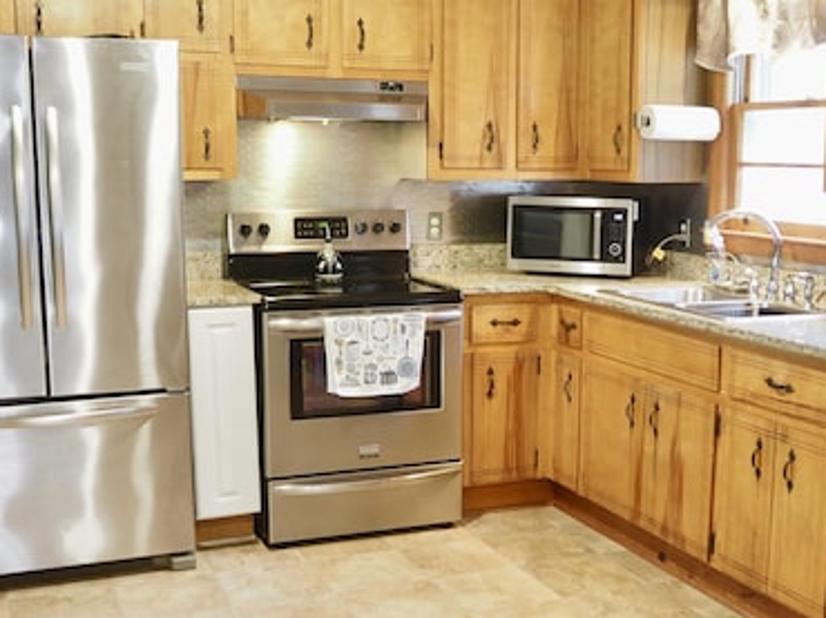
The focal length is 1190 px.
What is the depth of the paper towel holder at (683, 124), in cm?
457.4
